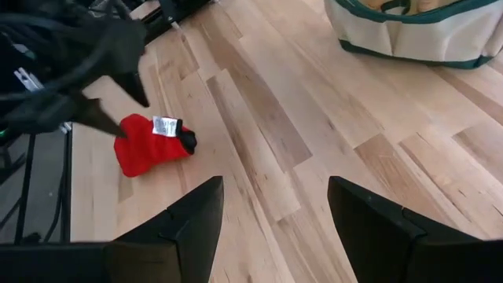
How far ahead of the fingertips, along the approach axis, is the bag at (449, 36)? Estimated 0.174 m.
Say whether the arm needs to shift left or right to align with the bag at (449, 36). Confirmed: right.
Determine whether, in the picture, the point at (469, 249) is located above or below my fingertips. The point at (469, 249) appears below the fingertips in the picture.
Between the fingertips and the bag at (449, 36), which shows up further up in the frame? In the frame, the bag at (449, 36) appears further up.
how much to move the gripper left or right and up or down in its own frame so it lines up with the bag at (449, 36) Move 0.180 m right and 0.065 m up.
